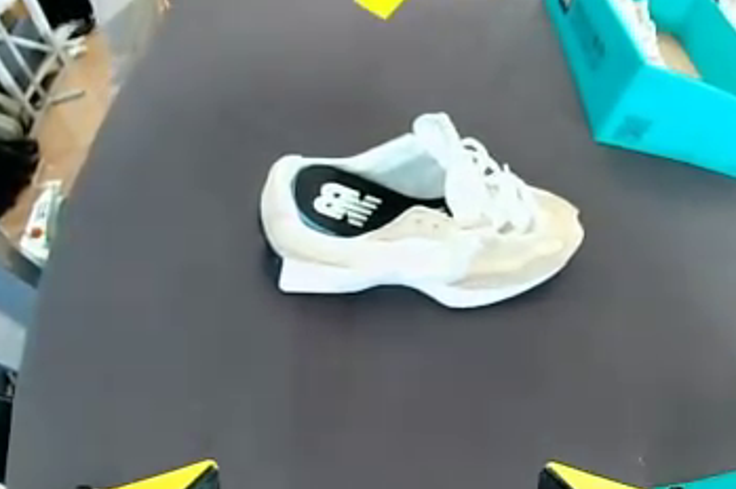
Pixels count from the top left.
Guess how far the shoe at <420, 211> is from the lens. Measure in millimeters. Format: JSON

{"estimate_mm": 310}

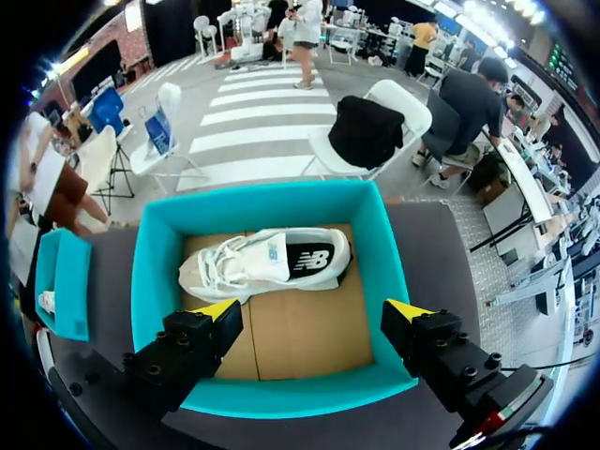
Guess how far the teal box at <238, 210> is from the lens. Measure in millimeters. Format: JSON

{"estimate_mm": 299}

